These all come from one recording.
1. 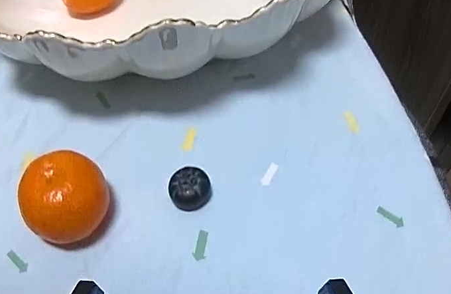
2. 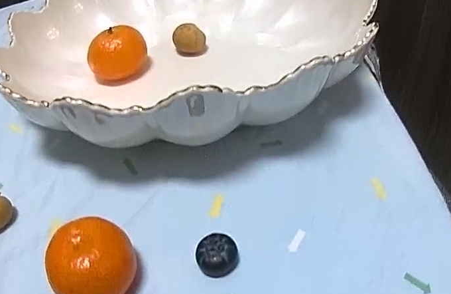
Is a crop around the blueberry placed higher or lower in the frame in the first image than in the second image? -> Higher
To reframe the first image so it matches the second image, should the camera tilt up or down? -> Up
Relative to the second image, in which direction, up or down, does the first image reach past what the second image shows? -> Down
